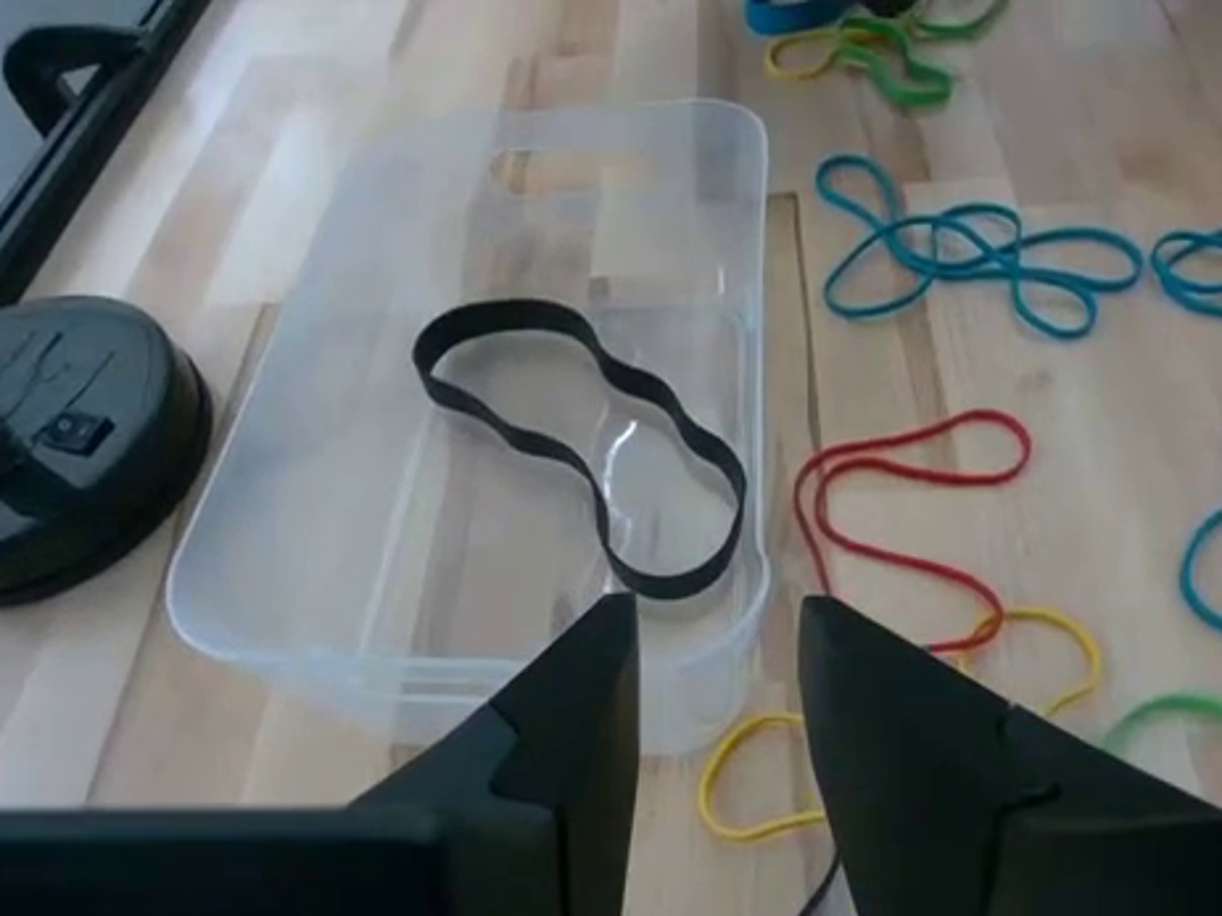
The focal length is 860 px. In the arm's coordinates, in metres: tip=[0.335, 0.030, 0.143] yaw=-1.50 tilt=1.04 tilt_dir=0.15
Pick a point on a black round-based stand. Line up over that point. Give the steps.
Black round-based stand: at (11, 458)
Spot straight below the gripper: (755, 903)
Gap right in the picture ≈ -0.244 m
Gap up in the picture ≈ 0.139 m
Picture right, in the arm's axes = (cos(yaw), sin(yaw)) = (cos(-1.50), sin(-1.50)) = (0.071, -0.997)
Picture up, in the arm's axes = (-sin(yaw), cos(yaw)) = (0.997, 0.071)
Move = gap right × picture right + gap up × picture up = -0.244 × (0.071, -0.997) + 0.139 × (0.997, 0.071) = (0.121, 0.253) m
Goal = tip + move = (0.335, 0.030) + (0.121, 0.253) = (0.456, 0.283) m
Length of the move = √(0.121² + 0.253²) = 0.280 m
Already lined up (within 0.02 m)? 0.280 ≥ 0.02, so no
